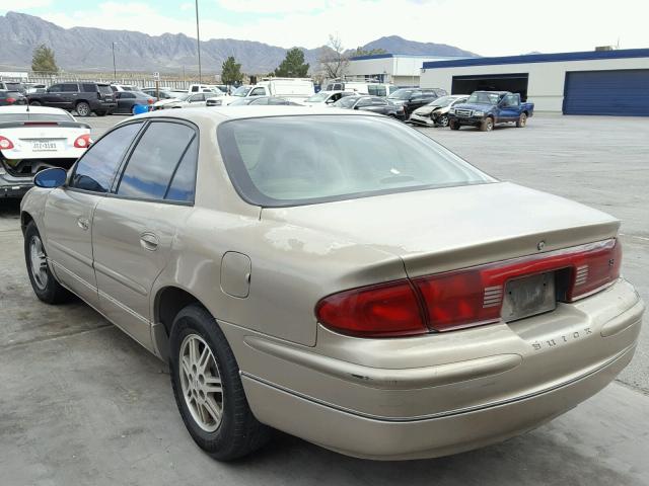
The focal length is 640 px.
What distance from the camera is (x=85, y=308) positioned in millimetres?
5102

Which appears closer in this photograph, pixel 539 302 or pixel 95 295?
pixel 539 302

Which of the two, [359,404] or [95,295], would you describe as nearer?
[359,404]

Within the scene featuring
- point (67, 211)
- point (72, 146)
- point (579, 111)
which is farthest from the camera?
point (579, 111)

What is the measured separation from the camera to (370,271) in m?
2.19

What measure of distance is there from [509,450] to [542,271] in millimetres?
1057

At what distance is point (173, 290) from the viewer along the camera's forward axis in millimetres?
3088

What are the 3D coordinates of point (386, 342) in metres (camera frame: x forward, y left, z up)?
(2.20, -0.21, -0.34)

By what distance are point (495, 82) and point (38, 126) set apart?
50.8 metres

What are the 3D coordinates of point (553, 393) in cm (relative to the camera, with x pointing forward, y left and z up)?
(240, -86, -56)

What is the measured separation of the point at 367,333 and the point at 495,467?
1.17 meters

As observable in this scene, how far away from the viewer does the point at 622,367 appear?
279 centimetres

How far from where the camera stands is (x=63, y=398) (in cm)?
356

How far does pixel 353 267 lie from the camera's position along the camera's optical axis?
2203mm

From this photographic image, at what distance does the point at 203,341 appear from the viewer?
286 cm

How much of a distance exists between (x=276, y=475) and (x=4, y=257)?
5054mm

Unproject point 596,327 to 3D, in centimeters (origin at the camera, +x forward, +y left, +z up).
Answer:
(257, -109, -34)

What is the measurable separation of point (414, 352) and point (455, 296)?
264 mm

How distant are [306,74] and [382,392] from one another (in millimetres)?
80533

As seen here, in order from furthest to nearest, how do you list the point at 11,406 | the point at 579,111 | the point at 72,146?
the point at 579,111, the point at 72,146, the point at 11,406

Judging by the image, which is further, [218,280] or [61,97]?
[61,97]

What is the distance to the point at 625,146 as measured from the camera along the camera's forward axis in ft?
68.4

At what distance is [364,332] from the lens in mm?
2217
